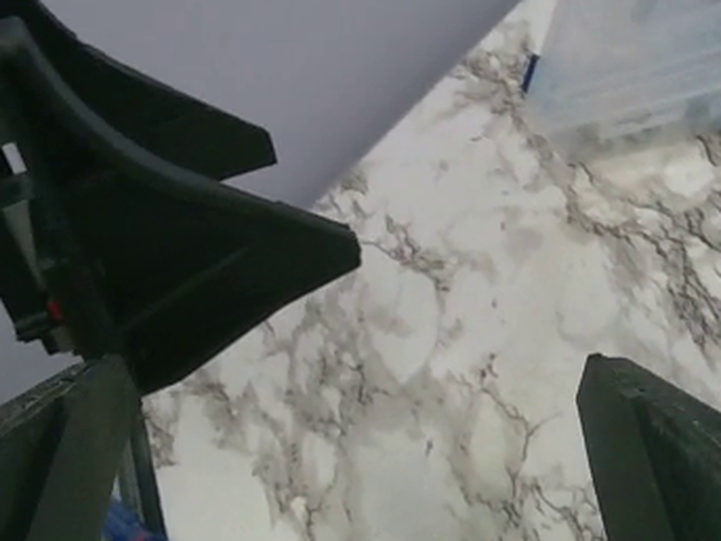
[request] How long would a straight line from the spot at (34, 375) to the spot at (450, 137) be? Give it in centimeters. Round it. Write numbers in words.
[reply] Thirty-nine centimetres
[request] Which of the two, the spot at (450, 137) or the spot at (358, 472), is further from the camera?
[reply] The spot at (450, 137)
[request] How far is the spot at (667, 93) to the spot at (469, 133)? Give it in centimeters. Round it. Write numbers in words.
[reply] Seventeen centimetres
[request] Looking at this photo, is the spot at (469, 133) or the spot at (34, 375) farther from where the picture was taken?
[reply] The spot at (34, 375)
[request] How far does the camera sit from the spot at (38, 321)? Give it in centimeters. Round it. Write numbers in words.
[reply] Twenty-three centimetres
